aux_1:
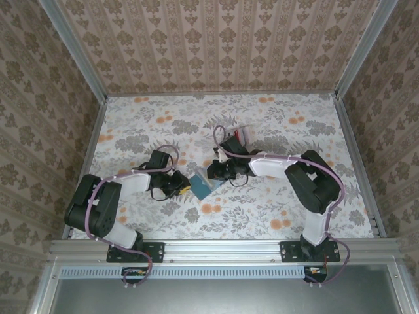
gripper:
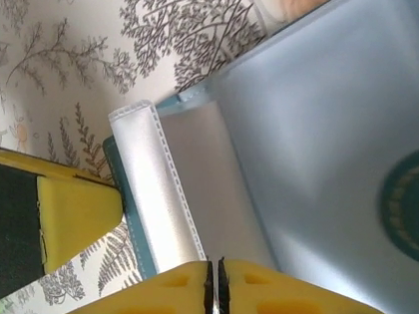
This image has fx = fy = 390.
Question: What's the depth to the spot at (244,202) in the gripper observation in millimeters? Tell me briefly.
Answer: The camera is 124 mm from the spot at (244,202) in the gripper observation.

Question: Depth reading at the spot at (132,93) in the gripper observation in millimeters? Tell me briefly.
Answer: 159 mm or so.

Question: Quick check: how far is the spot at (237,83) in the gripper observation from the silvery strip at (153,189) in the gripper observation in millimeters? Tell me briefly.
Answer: 43 mm

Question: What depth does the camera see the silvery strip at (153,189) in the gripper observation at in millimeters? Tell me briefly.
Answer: Approximately 126 mm.

